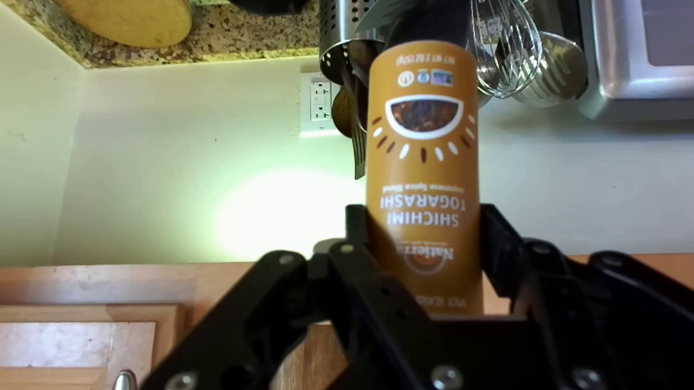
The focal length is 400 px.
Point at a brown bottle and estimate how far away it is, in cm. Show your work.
Pixel: (424, 168)
Edge pixels: (366, 180), (478, 178)
Size in pixels = √((478 − 366)² + (180 − 178)²) = 112 px
Real size ≈ 4.4 cm
Depth = focal length × real size ÷ size in pixels = 400 × 4.4 ÷ 112 = 15.7 cm
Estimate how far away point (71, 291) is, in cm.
27.3
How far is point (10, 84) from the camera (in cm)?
55.9
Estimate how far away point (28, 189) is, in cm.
58.3
